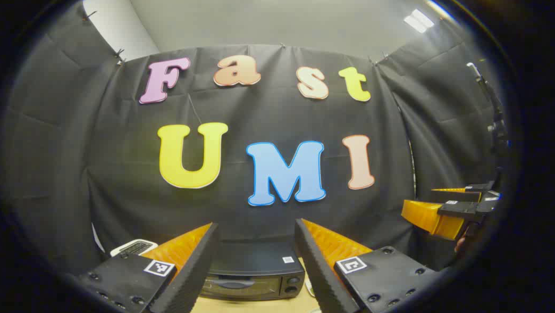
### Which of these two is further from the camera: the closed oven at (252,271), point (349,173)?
Seen from the camera, of the closed oven at (252,271) and point (349,173) the further one is point (349,173).

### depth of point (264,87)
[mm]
In this image, the depth of point (264,87) is roughly 845 mm.

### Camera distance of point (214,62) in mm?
Point (214,62) appears at a camera distance of 830 mm.

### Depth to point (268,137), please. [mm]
The z-distance from the camera to point (268,137) is 793 mm.

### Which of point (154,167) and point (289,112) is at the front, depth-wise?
Checking point (154,167) against point (289,112), the one with less depth is point (154,167).

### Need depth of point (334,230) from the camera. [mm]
Looking through the camera, point (334,230) is about 773 mm away.

